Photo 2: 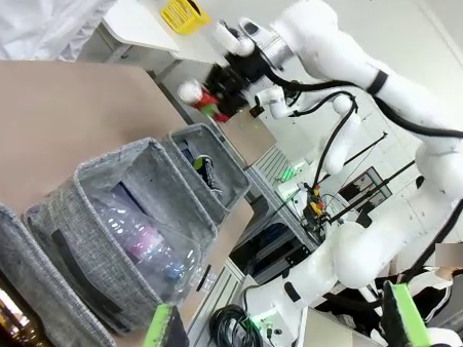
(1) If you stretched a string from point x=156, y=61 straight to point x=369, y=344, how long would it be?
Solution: ~2.71m
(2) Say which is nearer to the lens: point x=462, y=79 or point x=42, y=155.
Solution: point x=42, y=155
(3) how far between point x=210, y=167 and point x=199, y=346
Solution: ~0.44m
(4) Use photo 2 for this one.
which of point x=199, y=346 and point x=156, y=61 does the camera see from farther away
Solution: point x=156, y=61
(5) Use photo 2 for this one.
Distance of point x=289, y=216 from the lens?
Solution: ~1.91m
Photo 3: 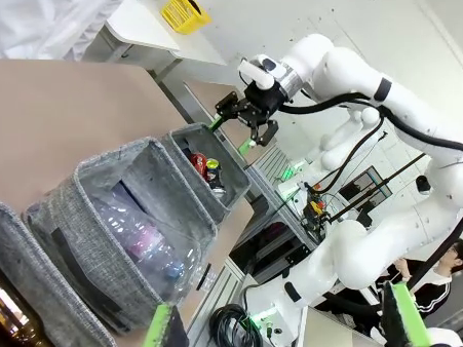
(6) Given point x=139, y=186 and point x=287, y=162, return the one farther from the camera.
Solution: point x=287, y=162
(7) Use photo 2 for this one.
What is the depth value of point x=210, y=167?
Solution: ~0.96m
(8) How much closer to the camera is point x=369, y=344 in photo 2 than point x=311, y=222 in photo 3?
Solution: 0.82m
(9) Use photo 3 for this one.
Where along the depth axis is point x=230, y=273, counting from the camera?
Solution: ~1.07m
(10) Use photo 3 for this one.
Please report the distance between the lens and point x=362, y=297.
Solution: ~2.10m
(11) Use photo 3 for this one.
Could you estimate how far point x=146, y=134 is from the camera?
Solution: ~0.90m
